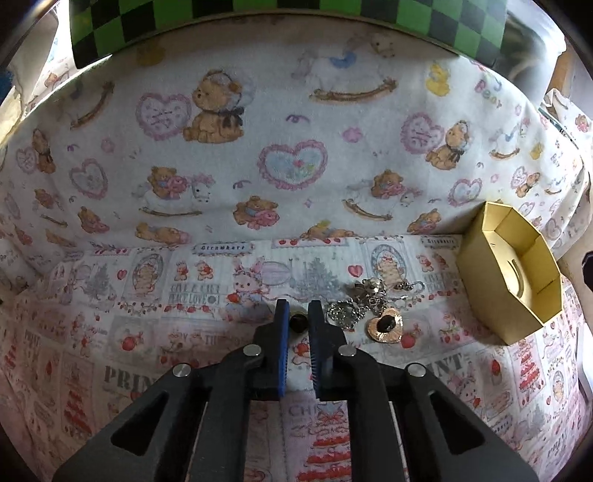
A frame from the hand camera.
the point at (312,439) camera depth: 86 millimetres.
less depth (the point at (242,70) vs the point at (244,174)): The point at (242,70).
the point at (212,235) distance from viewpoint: 153 millimetres.
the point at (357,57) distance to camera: 69 millimetres.
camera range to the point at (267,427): 89 millimetres.
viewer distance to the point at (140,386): 90 millimetres.
